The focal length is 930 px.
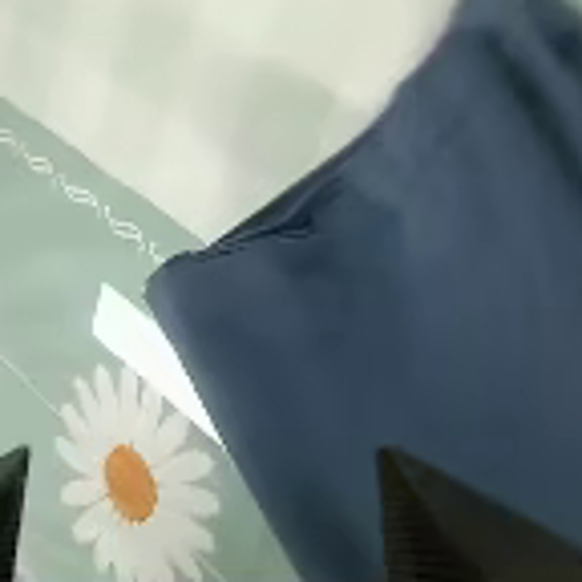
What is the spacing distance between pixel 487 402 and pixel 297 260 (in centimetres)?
8.4

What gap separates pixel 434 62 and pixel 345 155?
1.84 inches

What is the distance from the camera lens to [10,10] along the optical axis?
452 mm

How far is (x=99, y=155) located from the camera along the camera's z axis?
1.371 ft

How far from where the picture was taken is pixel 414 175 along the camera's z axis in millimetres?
314

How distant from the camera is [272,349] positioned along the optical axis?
342 mm

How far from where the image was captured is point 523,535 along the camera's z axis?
15.2cm

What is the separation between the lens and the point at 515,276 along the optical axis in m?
0.297

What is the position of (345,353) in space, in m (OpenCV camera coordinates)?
(0.019, 0.023, 0.337)

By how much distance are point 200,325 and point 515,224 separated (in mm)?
123

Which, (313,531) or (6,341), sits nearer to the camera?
(313,531)

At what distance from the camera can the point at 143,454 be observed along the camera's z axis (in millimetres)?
439

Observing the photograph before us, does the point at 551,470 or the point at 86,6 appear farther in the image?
the point at 86,6

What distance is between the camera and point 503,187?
11.55 inches

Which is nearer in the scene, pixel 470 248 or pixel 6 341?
pixel 470 248

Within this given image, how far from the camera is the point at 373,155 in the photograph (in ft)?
1.056

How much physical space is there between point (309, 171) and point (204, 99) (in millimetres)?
60

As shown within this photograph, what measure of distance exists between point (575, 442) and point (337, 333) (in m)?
0.088

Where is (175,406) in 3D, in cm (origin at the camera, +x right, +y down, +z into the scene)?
(-5.2, 5.2, 41.8)

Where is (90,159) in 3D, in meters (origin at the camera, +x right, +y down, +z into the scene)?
(-0.093, -0.061, 0.424)
